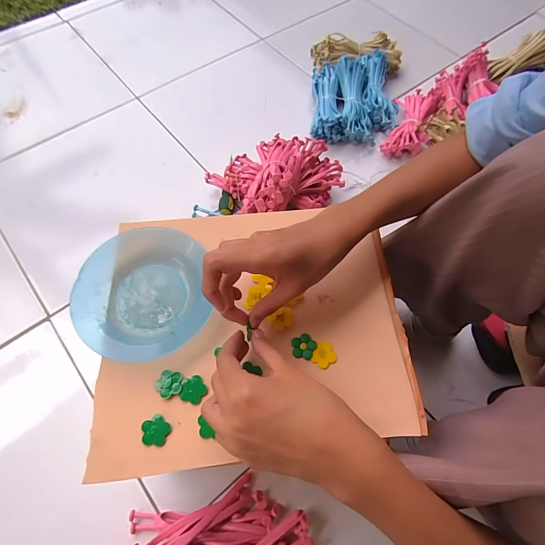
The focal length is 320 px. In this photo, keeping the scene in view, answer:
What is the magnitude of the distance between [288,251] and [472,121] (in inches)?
8.72

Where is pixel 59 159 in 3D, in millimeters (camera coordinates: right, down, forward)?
(-445, -236, 666)

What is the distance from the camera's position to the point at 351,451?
19.2 centimetres

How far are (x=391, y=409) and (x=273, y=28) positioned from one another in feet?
4.880

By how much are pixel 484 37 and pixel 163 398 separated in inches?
84.02

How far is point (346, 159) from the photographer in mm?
759

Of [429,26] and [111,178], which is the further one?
[429,26]

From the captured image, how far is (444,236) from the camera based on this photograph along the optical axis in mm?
313

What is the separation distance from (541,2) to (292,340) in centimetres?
219.0

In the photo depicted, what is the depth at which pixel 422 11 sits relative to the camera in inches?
49.75

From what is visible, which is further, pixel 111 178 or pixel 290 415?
pixel 111 178

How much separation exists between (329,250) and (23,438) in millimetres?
583

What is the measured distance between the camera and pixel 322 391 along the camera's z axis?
0.714 feet

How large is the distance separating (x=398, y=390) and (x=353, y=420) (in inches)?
4.19

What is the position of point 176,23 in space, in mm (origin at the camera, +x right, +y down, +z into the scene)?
(-279, -727, 929)

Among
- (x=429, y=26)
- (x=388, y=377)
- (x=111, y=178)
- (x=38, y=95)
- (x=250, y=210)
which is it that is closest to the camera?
(x=388, y=377)

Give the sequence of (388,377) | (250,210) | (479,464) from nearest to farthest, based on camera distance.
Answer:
(479,464), (388,377), (250,210)

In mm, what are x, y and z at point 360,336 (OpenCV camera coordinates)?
(86, 63, 311)

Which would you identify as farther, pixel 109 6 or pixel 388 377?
pixel 109 6

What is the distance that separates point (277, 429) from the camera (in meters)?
0.203

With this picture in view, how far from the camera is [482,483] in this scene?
0.609 ft

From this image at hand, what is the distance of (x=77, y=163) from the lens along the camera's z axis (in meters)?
0.670

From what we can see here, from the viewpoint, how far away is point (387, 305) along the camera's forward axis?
1.048ft
